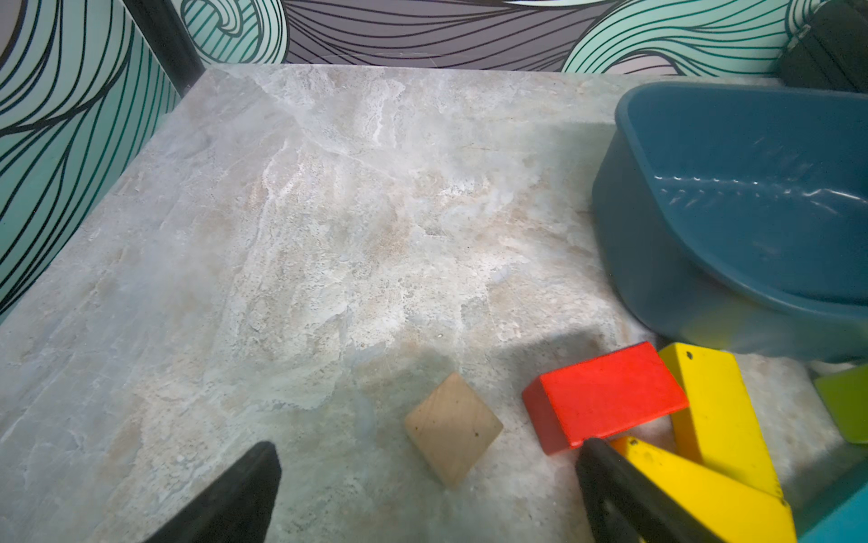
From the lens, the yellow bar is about 11 centimetres away.
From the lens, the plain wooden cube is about 12 centimetres away.
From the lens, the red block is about 12 centimetres away.
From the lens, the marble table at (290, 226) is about 21 centimetres away.
